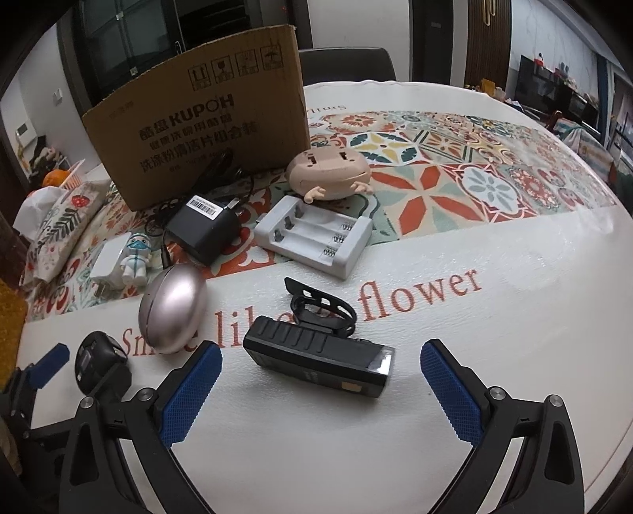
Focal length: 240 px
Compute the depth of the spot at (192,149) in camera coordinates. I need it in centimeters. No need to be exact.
19
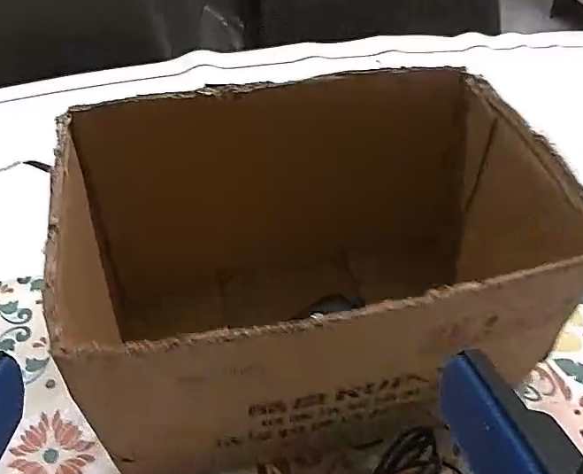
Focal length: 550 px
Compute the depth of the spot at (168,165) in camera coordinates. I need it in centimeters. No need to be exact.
29
